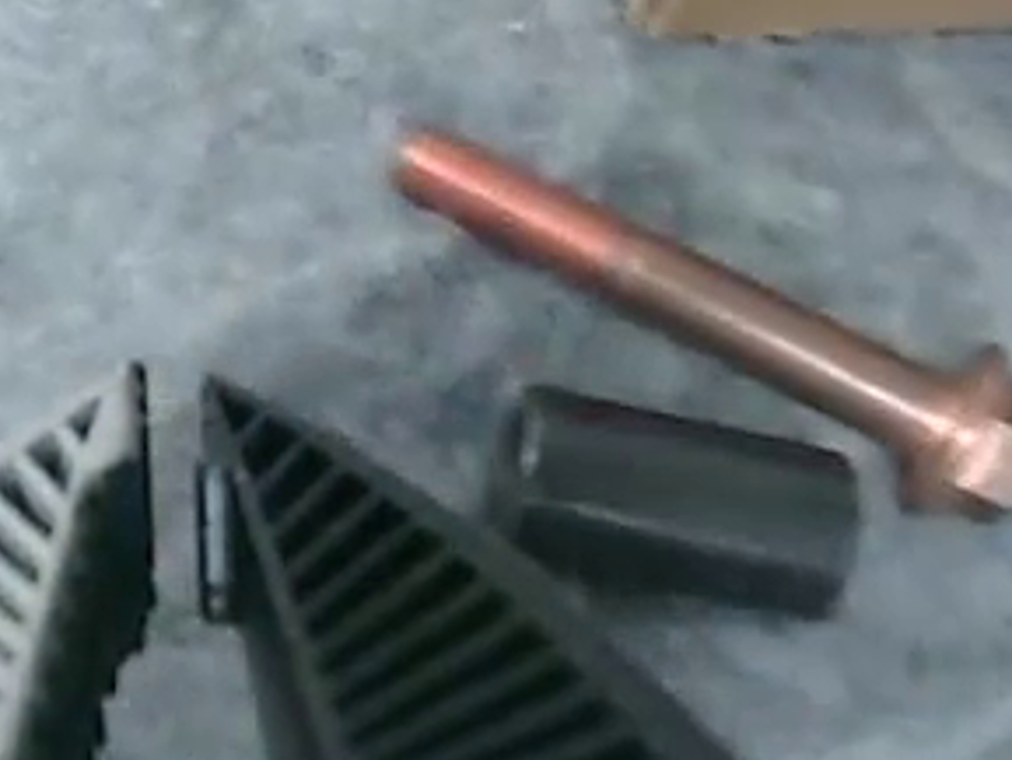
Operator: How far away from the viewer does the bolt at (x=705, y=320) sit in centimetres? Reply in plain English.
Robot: Roughly 16.2 cm.
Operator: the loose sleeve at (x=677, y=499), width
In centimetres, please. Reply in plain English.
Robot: I'd put it at 1.7 cm.
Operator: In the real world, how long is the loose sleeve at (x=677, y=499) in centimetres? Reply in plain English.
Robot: It comes to about 3.4 cm.
